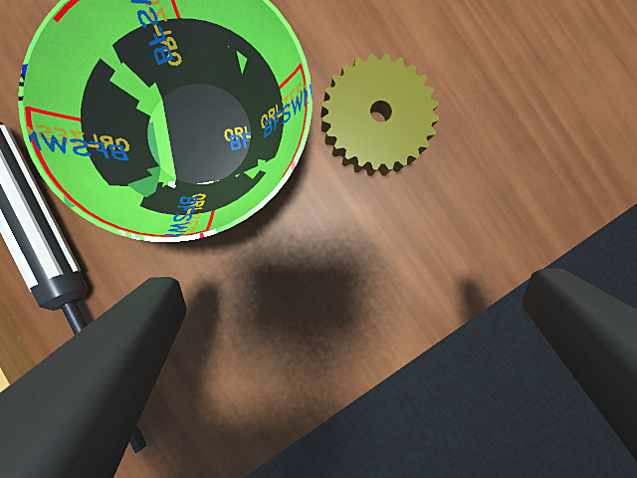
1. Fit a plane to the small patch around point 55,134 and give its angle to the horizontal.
57 degrees
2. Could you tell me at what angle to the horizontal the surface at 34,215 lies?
69 degrees
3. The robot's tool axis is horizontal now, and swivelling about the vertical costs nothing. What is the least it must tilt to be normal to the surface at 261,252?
90 degrees
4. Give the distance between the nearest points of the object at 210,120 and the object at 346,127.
18 millimetres
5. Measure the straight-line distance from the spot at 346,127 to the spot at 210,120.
57 millimetres
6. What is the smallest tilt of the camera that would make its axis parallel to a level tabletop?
87 degrees
